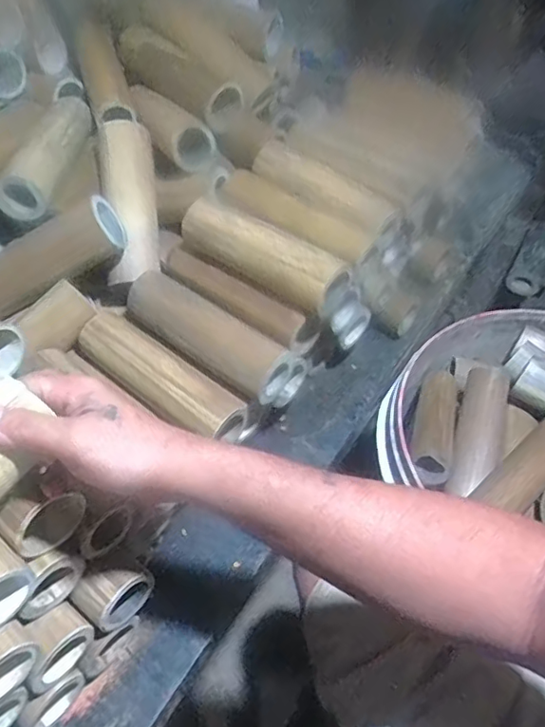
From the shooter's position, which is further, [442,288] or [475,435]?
[442,288]

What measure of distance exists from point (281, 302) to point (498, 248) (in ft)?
2.566

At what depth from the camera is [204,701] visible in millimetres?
916

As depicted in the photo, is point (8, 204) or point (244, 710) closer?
point (8, 204)

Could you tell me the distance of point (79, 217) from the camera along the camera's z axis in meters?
0.540

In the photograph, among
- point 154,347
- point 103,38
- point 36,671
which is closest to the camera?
point 36,671

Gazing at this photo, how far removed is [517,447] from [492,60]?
55.8 cm

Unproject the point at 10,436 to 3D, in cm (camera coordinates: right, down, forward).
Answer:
(-14.8, 4.1, 32.3)

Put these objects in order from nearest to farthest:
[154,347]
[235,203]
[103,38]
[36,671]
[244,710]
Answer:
[36,671] → [154,347] → [235,203] → [103,38] → [244,710]

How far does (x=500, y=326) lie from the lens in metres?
0.789

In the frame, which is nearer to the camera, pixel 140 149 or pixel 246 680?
pixel 140 149

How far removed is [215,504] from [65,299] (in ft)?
0.969

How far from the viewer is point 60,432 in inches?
12.50

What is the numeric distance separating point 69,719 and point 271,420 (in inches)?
12.98

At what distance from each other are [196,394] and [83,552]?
154mm

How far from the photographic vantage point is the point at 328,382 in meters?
0.676

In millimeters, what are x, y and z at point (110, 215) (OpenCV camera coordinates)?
(-161, -147, 568)

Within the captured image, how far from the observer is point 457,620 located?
33.6 centimetres

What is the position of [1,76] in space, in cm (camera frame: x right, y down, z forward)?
(-31.2, -33.1, 65.7)

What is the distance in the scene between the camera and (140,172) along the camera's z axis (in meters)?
0.623

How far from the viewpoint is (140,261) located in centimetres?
59.9

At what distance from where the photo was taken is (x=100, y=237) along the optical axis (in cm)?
54.3

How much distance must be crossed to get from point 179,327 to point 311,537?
27.6cm
